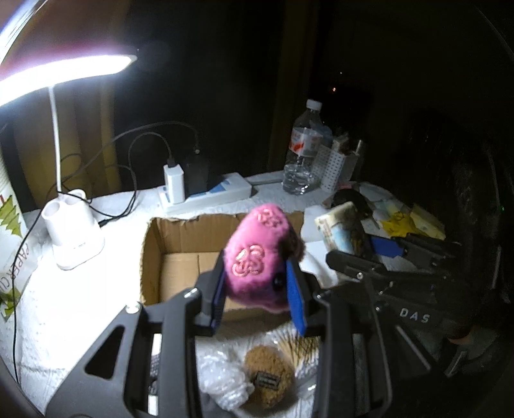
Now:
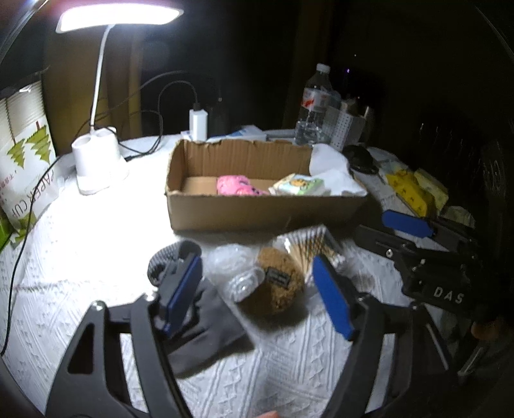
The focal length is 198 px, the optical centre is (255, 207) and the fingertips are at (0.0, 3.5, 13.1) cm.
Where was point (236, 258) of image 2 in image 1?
[225, 379]
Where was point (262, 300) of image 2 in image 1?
[254, 401]
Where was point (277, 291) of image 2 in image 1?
[267, 394]
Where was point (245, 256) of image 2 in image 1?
[234, 377]
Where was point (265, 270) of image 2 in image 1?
[255, 377]
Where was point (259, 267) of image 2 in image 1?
[248, 382]
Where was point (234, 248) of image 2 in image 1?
[221, 367]
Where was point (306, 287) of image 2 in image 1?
[296, 379]
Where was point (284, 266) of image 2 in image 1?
[273, 368]
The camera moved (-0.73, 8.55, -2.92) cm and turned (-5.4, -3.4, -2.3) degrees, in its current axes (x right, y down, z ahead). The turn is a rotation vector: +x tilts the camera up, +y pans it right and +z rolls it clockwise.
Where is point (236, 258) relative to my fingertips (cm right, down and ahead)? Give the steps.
Same point in image 1: (225, 379)
Lens distortion: too large to triangulate
Estimated depth ≈ 15.5 cm
Right of the camera = (x - centre x) · depth / focal length = (236 - 255) · 15.5 / 198 = -1.5 cm
Down from the camera = (y - centre y) · depth / focal length = (258 - 207) · 15.5 / 198 = 4.0 cm
From the fingertips = (right, down, depth) - fingertips = (-1.5, 4.0, 15.5) - (0.0, 3.5, 13.1) = (-1.5, 0.5, 2.4) cm
Between the fingers? no
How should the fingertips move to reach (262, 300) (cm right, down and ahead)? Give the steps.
Same point in image 1: (254, 401)
Lens distortion: too large to triangulate
Estimated depth ≈ 15.8 cm
Right of the camera ≈ 0.6 cm
Down from the camera ≈ 8.1 cm
From the fingertips = (right, down, depth) - fingertips = (0.6, 8.1, 15.8) - (0.0, 3.5, 13.1) = (0.6, 4.6, 2.7) cm
Between the fingers? no
